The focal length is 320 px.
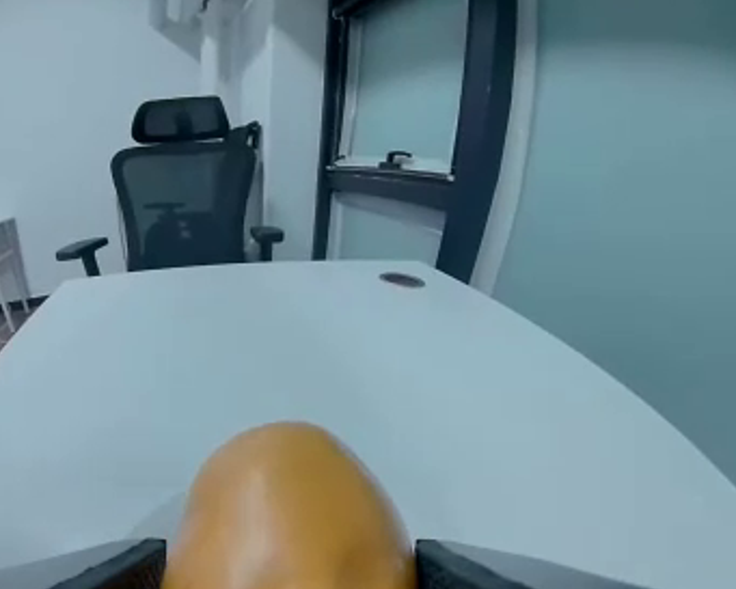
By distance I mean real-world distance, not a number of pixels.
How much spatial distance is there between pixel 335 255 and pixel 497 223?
3.221 ft

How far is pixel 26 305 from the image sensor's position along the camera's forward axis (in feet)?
5.53

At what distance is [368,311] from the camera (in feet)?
1.33

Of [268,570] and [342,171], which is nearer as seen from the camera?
[268,570]

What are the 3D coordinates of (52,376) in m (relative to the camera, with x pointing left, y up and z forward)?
(0.275, -0.057, 0.198)

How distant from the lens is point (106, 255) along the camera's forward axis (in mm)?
2033

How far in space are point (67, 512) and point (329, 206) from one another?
1760mm

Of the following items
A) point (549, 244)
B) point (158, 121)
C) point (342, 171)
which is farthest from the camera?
point (342, 171)

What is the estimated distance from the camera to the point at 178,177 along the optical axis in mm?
1093

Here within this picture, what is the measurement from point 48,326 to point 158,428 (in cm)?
26.5

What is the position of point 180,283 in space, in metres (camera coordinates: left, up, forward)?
(0.270, 0.027, 0.433)

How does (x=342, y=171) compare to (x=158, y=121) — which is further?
(x=342, y=171)

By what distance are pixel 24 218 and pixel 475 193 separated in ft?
9.16

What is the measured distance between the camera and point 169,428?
0.18 metres

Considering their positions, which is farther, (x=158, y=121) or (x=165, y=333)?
(x=158, y=121)

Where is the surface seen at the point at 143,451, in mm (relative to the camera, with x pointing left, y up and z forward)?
(136, -92, 152)

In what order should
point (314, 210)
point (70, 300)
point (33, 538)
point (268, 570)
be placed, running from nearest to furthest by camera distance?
point (268, 570) → point (33, 538) → point (70, 300) → point (314, 210)

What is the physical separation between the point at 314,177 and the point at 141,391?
162.1 cm

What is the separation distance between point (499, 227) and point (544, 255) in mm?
160

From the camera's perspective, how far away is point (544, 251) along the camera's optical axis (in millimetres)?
851

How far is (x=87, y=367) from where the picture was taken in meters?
0.22

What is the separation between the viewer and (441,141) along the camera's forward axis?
3.656 feet

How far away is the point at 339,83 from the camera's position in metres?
1.51
